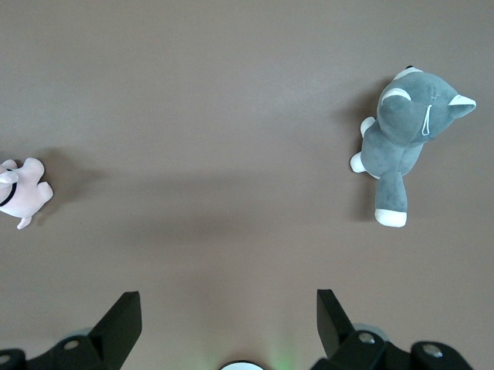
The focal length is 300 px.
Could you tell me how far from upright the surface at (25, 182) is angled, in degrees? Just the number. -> 8
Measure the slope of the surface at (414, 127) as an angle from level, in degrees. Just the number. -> 32
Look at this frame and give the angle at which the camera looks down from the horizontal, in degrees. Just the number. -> 79
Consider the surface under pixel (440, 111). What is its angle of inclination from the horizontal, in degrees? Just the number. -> 13
